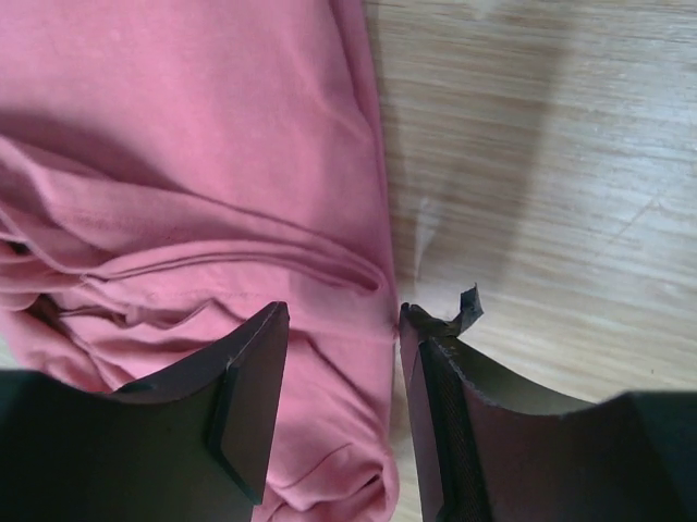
Operator: Where along the depth axis is the point at (52, 220), counting from the camera?
(A) 0.059 meters
(B) 0.174 meters
(C) 0.102 meters
(D) 0.298 meters
Robot: (B) 0.174 meters
Operator: From this vantage point, how far off is the point at (440, 113)?
(A) 0.123 meters
(B) 0.213 meters
Robot: (A) 0.123 meters
Operator: the point at (540, 388) or the point at (567, 214) nearer to camera
(A) the point at (567, 214)
(B) the point at (540, 388)
Robot: (B) the point at (540, 388)
Operator: Distance of the point at (326, 235) from camera < 0.35 meters?
(A) Yes
(B) No
Robot: (A) Yes
Operator: I'd like the distance from the camera to the point at (563, 401).
(A) 0.147 meters
(B) 0.033 meters
(C) 0.311 meters
(D) 0.070 meters
Robot: (D) 0.070 meters
Operator: Depth to the point at (366, 374), please.
(A) 0.182 meters
(B) 0.347 meters
Robot: (A) 0.182 meters
